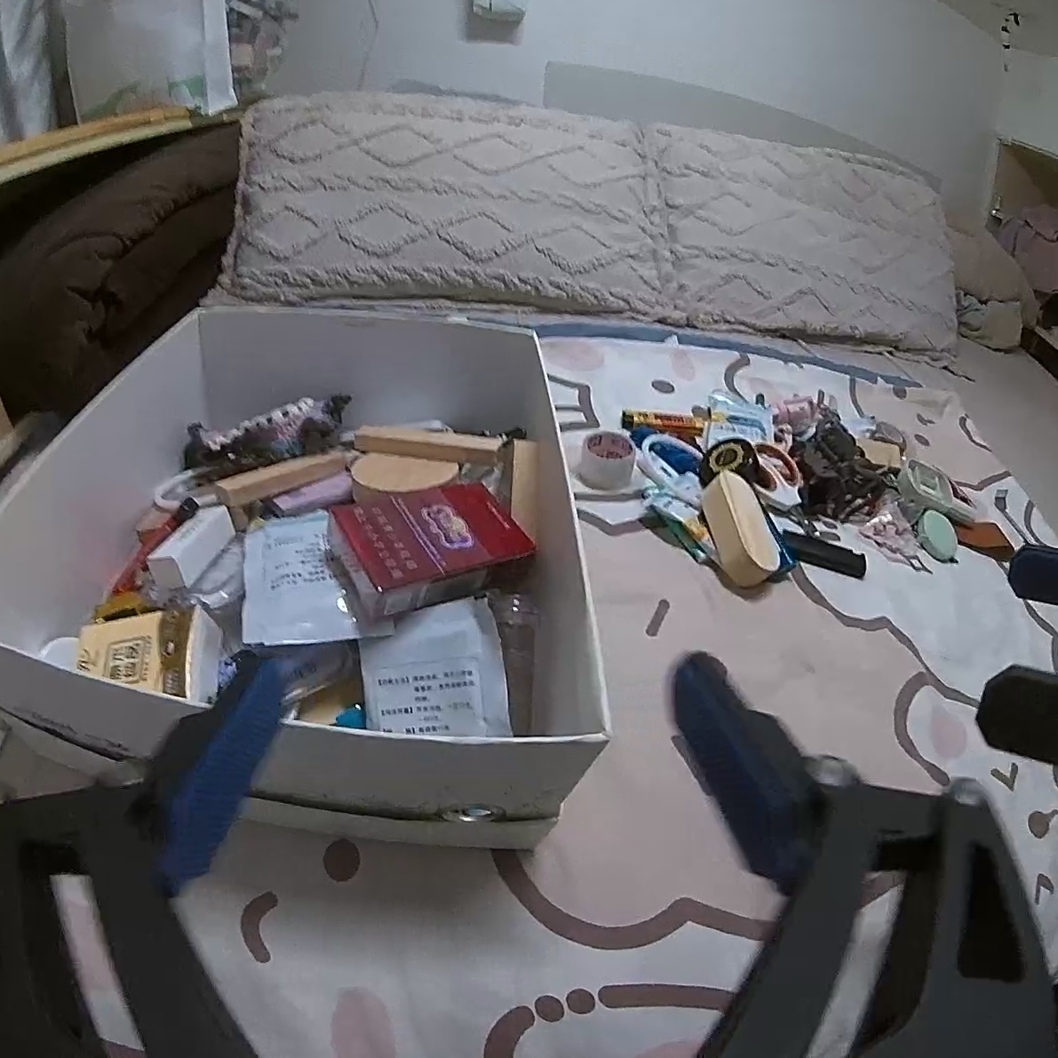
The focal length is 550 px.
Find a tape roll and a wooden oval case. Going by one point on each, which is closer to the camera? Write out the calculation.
Tape roll: at (608, 457), depth ~ 41.0 cm
Wooden oval case: at (740, 525), depth ~ 33.6 cm
Compare the depths: 33.6 < 41.0
Closer to the camera: wooden oval case
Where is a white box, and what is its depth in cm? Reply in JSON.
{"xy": [33, 560], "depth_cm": 20.3}
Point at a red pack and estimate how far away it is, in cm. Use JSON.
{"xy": [429, 539], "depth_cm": 24.9}
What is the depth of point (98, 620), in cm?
25.3
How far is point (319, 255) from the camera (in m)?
0.658
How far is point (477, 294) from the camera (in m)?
0.701
